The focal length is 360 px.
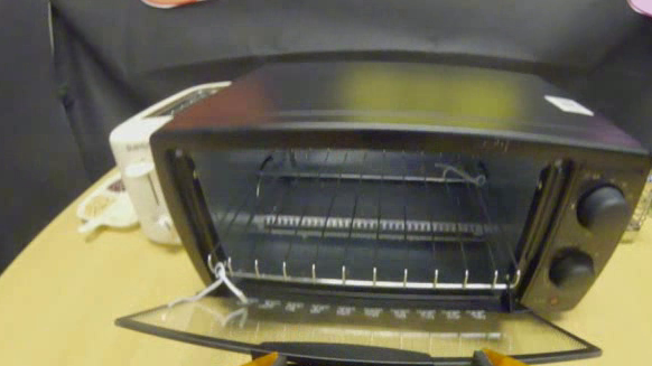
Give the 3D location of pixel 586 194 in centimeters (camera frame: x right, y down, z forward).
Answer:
(15.9, 0.4, 18.1)

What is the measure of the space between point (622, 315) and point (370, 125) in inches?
12.43

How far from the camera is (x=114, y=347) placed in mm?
265

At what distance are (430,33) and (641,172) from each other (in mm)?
498

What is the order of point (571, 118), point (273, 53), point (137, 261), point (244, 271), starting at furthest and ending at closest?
1. point (273, 53)
2. point (137, 261)
3. point (244, 271)
4. point (571, 118)

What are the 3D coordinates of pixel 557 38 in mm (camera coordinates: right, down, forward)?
(410, -329, 519)

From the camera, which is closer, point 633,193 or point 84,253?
point 633,193

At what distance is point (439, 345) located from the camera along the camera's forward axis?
0.25 m

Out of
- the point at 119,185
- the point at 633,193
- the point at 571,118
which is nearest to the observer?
the point at 633,193

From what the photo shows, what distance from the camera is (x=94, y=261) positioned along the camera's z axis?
39.4 cm

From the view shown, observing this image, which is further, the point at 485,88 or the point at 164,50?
the point at 164,50

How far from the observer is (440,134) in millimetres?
185

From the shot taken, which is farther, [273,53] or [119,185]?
[273,53]

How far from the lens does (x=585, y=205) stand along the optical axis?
182 millimetres

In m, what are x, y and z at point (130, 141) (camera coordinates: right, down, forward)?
(-0.202, -0.053, 0.330)

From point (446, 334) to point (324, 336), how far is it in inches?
4.03

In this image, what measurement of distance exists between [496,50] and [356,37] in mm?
250

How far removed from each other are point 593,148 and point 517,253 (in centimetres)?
11.1

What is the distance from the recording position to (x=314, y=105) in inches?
9.21

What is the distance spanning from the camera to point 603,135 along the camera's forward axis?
0.18 meters

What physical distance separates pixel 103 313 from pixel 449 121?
384 mm

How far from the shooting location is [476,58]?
568 millimetres

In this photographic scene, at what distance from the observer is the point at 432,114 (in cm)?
20.7
